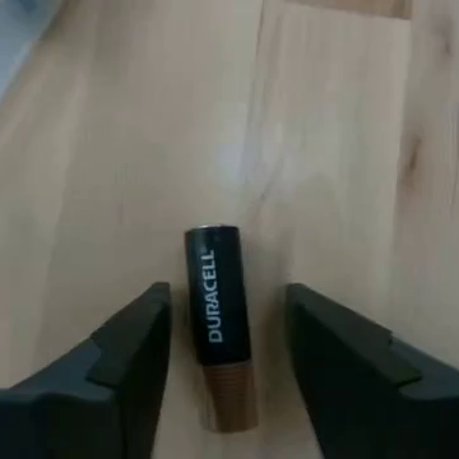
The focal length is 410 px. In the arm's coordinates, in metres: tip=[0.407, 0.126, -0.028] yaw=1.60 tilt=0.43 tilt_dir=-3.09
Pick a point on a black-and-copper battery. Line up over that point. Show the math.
Black-and-copper battery: at (219, 318)
Going straight down, the gripper lands at: (233, 304)
Gap right in the image ≈ -0.004 m
Gap up in the image ≈ -0.001 m
Image right, in the arm's axes = (cos(yaw), sin(yaw)) = (cos(1.60), sin(1.60)) = (-0.029, 1.000)
Image up, in the arm's axes = (-sin(yaw), cos(yaw)) = (-1.000, -0.029)
Move = gap right × image right + gap up × image up = -0.004 × (-0.029, 1.000) + (-0.001) × (-1.000, -0.029) = (0.001, -0.004) m
Goal = tip + move = (0.407, 0.126) + (0.001, -0.004) = (0.408, 0.122) m
Length of the move = √(0.001² + (-0.004)²) = 0.004 m
Already lined up (within 0.02 m)? 0.004 < 0.02, so yes
